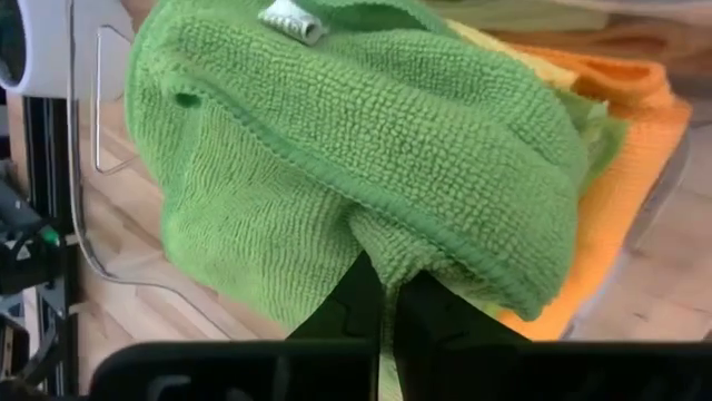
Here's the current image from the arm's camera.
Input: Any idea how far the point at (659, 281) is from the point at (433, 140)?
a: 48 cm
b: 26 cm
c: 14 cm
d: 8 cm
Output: c
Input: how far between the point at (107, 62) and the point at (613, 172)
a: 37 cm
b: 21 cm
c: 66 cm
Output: a
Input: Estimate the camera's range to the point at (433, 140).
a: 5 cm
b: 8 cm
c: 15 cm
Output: b
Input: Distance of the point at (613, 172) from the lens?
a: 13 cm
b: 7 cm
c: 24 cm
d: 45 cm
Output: a
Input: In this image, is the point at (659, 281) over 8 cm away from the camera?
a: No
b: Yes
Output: b
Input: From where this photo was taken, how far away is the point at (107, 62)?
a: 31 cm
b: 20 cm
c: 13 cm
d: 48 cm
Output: a
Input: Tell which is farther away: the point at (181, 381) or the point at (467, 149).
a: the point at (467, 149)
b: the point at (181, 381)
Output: a
